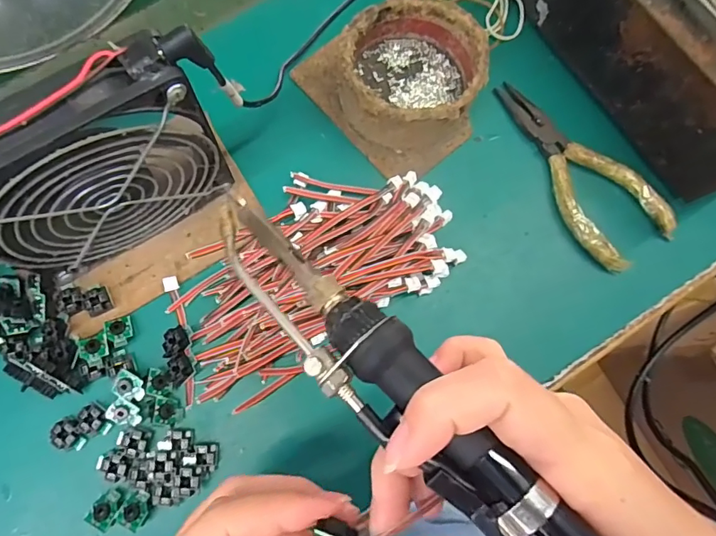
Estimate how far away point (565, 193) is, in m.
0.29
